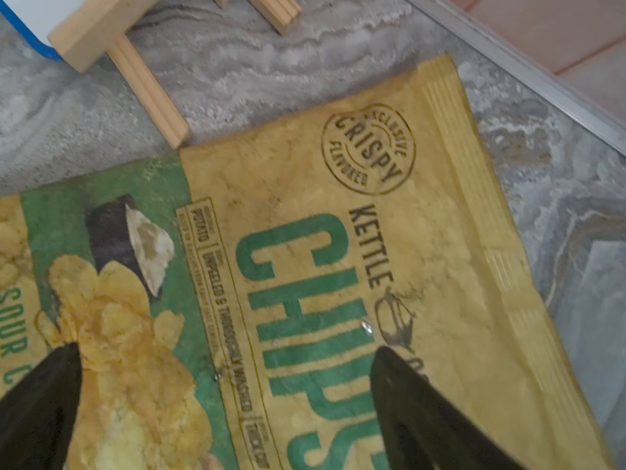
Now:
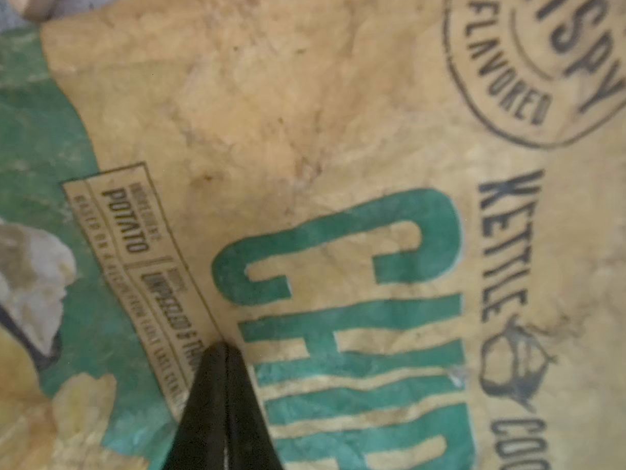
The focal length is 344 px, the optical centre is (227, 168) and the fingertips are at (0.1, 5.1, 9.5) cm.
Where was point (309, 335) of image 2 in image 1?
[285, 302]
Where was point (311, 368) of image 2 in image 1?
[288, 327]
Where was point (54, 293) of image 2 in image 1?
[162, 264]
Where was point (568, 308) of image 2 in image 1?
[415, 284]
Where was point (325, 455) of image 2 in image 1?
[299, 390]
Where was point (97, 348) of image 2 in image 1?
[177, 298]
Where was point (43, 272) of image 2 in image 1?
[160, 252]
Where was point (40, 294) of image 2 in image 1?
[156, 264]
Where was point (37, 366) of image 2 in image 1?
[150, 301]
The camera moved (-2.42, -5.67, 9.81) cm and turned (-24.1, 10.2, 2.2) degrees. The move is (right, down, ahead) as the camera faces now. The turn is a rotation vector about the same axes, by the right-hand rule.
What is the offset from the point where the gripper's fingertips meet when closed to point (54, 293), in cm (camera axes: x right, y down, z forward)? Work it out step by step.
Match in image 1: (162, 264)
Lens distortion: small
Without the rotation = (162, 264) rotated by (24.1, -10.2, -2.2) degrees = (99, 121)
Shift in y = 121 - 293 = -172 px
Pixels from centre = 121 - 168 = -47 px
Depth = (focal length × move down - pixels from centre × move ahead) / shift = (344 × (-5.67) - (-47) × 9.81) / (-172) = (-1950.48 - (-461.07)) / (-172) = -1489.41 / (-172) = 8.7 cm
Right of the camera ≈ -4.3 cm
Down from the camera ≈ 2.9 cm
From the fingertips = (right, down, depth) - fingertips = (-4.3, 2.9, 8.7) - (0.1, 5.1, 9.5) = (-4.4, -2.2, -0.8) cm
Would the fingertips close on that exact spot? no
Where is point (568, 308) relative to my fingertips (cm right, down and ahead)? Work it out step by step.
Match in image 1: (415, 284)
Lens distortion: small
Without the rotation = (415, 284) rotated by (24.1, -10.2, -2.2) degrees = (336, 127)
Shift in x = 336 - 568 = -232 px
Pixels from centre = 336 - 227 = 109 px
Depth = (focal length × move right - pixels from centre × move ahead) / shift = (344 × (-2.42) - 109 × 9.81) / (-232) = (-832.48 - 1069.29) / (-232) = -1901.77 / (-232) = 8.2 cm
Right of the camera ≈ 8.2 cm
Down from the camera ≈ 3.1 cm
From the fingertips = (right, down, depth) - fingertips = (8.2, 3.1, 8.2) - (0.1, 5.1, 9.5) = (8.1, -2.0, -1.3) cm
Would the fingertips close on that exact spot? no
